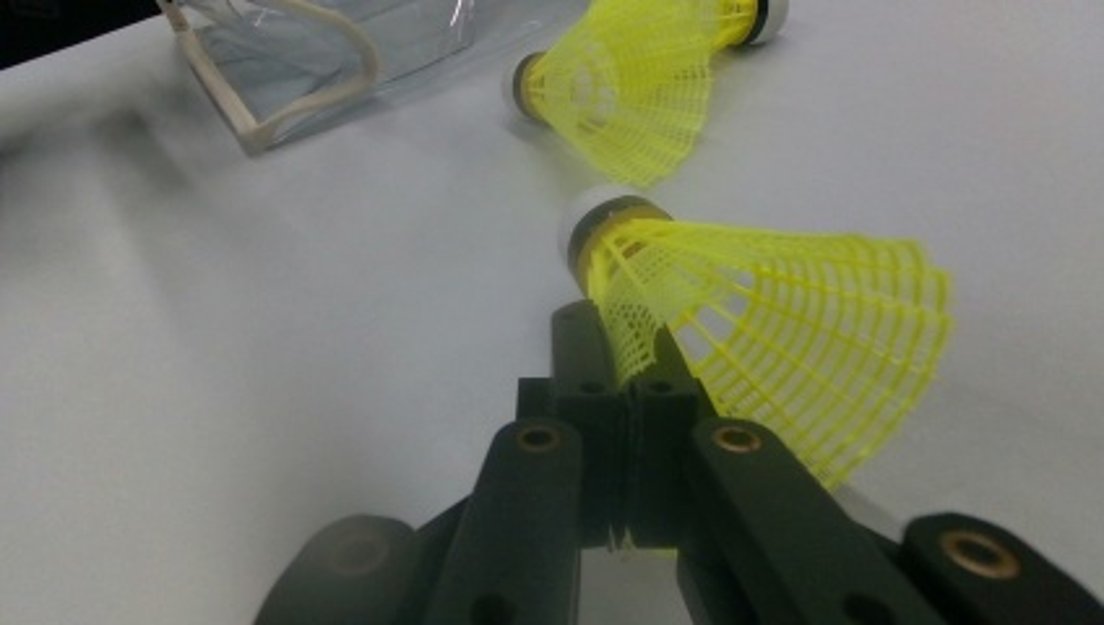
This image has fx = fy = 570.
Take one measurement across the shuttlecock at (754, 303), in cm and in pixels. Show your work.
Physical size ~ 7.4 cm
Edge pixels: (609, 227), (923, 392)
Apparent size = sqrt((923 - 609)**2 + (392 - 227)**2) = 355 px
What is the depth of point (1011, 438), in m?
0.12
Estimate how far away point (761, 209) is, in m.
0.18
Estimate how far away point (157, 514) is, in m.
0.15
